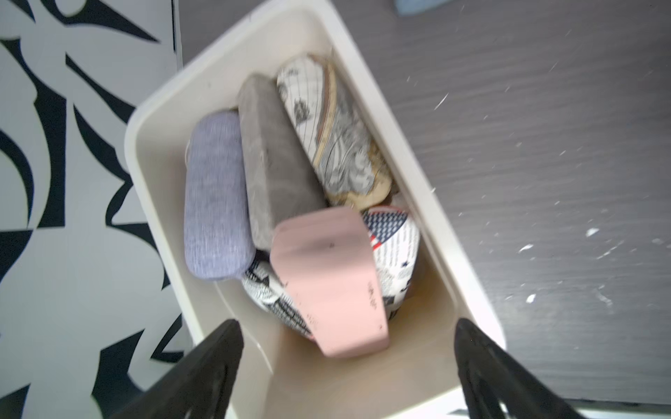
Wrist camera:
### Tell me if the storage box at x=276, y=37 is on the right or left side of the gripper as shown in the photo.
Left

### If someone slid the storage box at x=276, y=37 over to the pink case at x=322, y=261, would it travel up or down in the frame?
Down

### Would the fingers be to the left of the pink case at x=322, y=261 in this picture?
No

